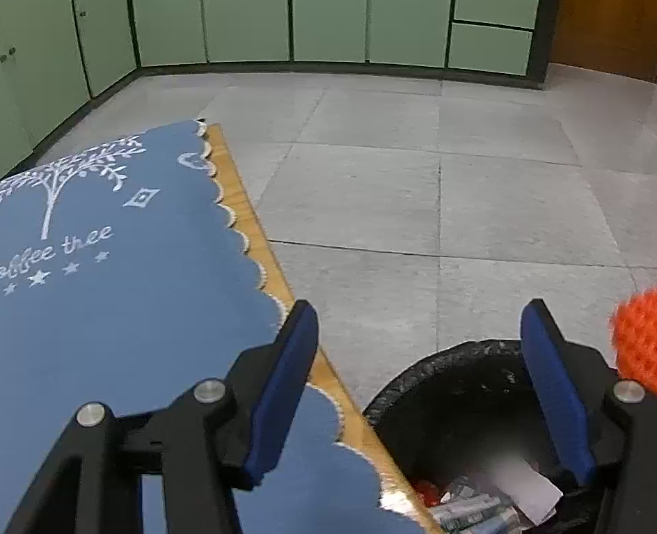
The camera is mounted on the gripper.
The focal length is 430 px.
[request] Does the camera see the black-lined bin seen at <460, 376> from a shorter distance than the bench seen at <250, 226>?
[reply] No
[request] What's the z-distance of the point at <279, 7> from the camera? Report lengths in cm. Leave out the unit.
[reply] 168.3
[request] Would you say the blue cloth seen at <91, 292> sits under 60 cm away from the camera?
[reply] Yes
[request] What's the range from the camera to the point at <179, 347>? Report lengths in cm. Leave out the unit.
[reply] 22.6
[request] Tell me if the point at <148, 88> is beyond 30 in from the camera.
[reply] Yes
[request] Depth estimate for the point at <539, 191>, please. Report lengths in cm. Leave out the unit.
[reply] 113.3
